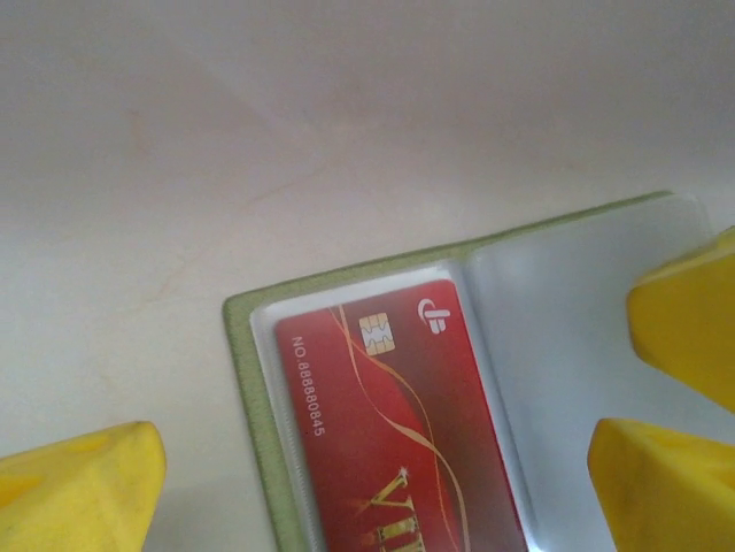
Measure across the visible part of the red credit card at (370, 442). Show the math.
True size: about 5.4 cm
Endpoints: (307, 459), (489, 413)
Size in pixels = sqrt((489 - 307)^2 + (459 - 413)^2) = 188 px
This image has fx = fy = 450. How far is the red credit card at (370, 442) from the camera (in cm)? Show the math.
Depth = focal length * true size / size in pixels = 450 * 5.4 / 188 = 12.9 cm
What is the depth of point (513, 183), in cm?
16.1
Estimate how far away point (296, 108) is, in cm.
14.9
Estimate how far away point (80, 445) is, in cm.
8.1
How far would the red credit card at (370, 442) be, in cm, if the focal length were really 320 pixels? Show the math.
Depth = focal length * true size / size in pixels = 320 * 5.4 / 188 = 9.2 cm
